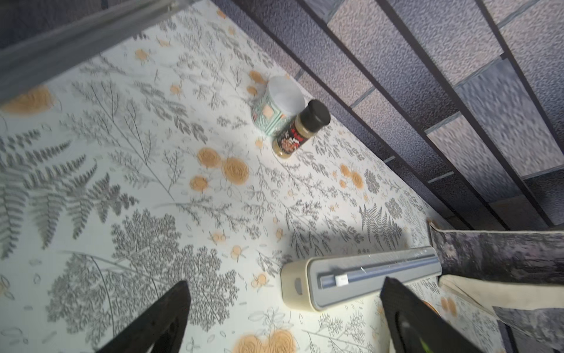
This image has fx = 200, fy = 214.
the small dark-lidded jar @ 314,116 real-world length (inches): 4.3
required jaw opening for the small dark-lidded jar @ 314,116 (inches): 1.3
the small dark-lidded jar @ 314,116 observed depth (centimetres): 27.1
